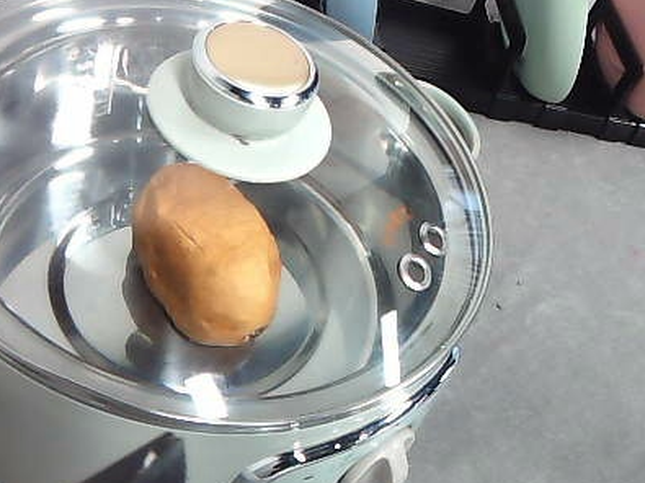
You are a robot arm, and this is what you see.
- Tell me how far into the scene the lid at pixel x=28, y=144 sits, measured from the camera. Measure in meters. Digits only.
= 0.339
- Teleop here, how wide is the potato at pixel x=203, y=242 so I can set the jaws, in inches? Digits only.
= 2.4
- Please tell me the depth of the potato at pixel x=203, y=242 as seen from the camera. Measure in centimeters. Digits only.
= 33.1
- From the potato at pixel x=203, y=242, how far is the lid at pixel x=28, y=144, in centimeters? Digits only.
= 9.3
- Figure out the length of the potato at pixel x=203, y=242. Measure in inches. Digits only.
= 3.4
